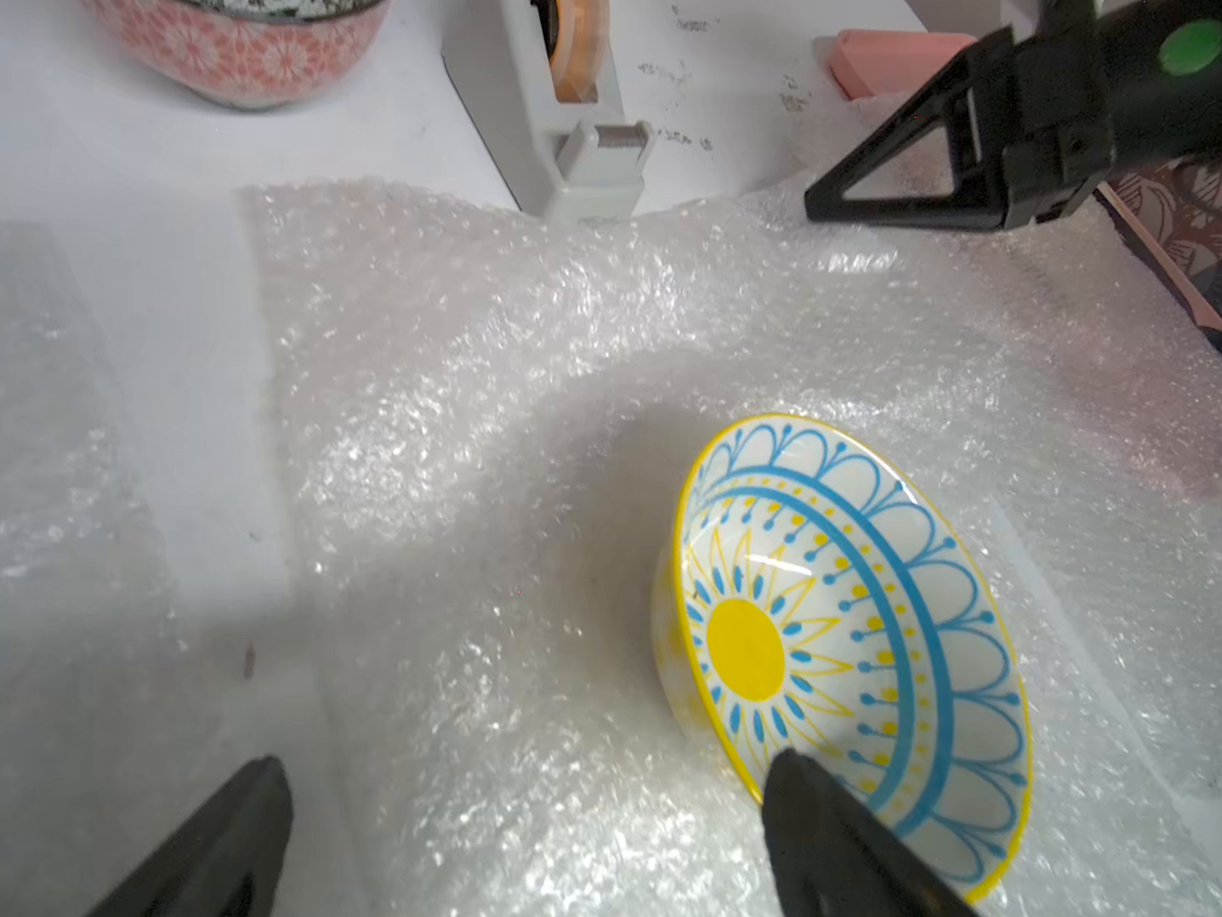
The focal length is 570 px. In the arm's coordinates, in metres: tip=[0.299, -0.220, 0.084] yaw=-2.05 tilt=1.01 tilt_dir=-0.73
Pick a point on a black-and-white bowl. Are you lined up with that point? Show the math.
Black-and-white bowl: pixel (235, 20)
Going straight down, the gripper lands at: (433, 784)
Offset right in the image ≈ -0.085 m
Offset up in the image ≈ 0.178 m
Image right, in the arm's axes = (cos(yaw), sin(yaw)) = (cos(-2.05), sin(-2.05)) = (-0.461, -0.887)
Image up, in the arm's axes = (-sin(yaw), cos(yaw)) = (0.887, -0.461)
Move = offset right · image right + offset up · image up = -0.085 · (-0.461, -0.887) + 0.178 · (0.887, -0.461) = (0.197, -0.007) m
Target = tip + move = (0.299, -0.220) + (0.197, -0.007) = (0.496, -0.227) m
Length of the move = √(0.197² + (-0.007)²) = 0.197 m
Lined up (within 0.02 m)? 0.197 ≥ 0.02, so no
